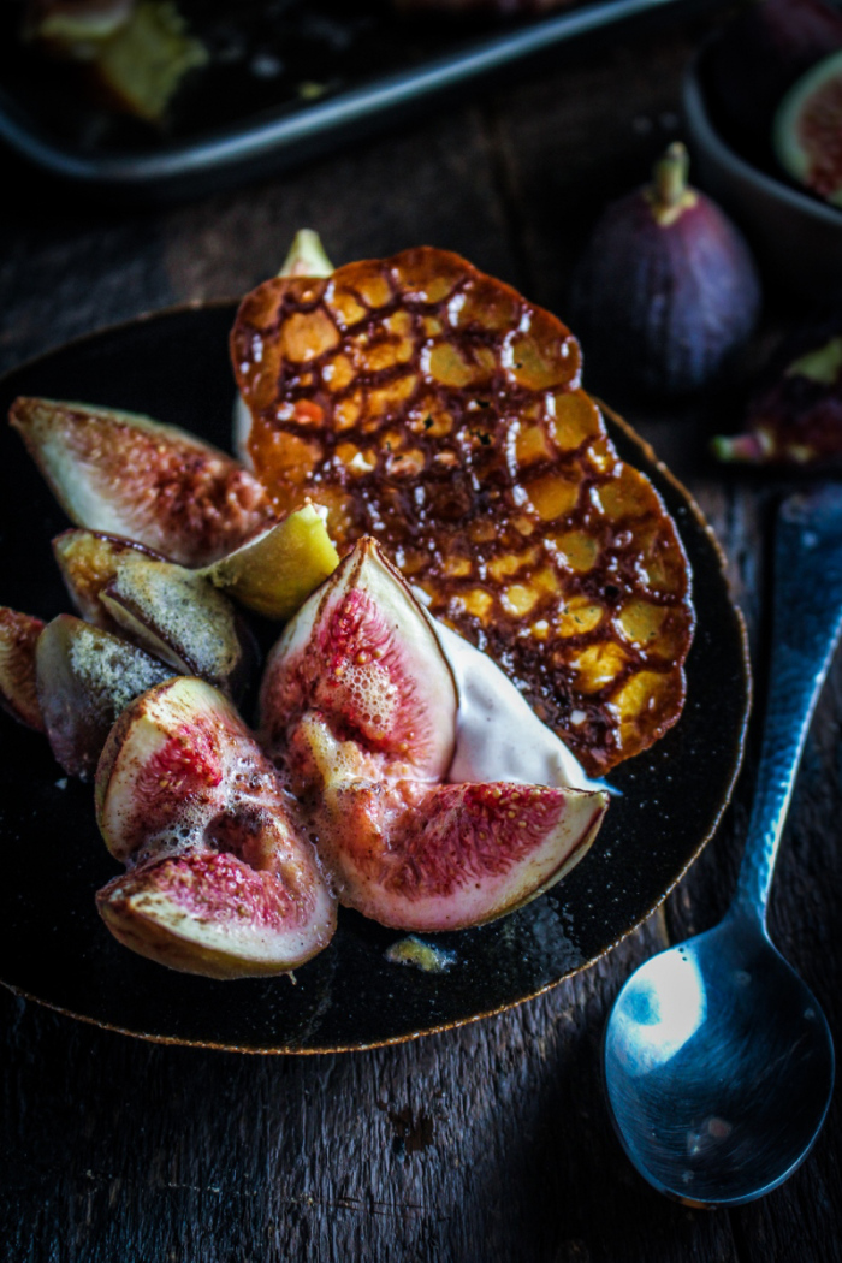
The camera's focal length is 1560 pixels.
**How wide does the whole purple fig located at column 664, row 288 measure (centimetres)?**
approximately 4.3cm

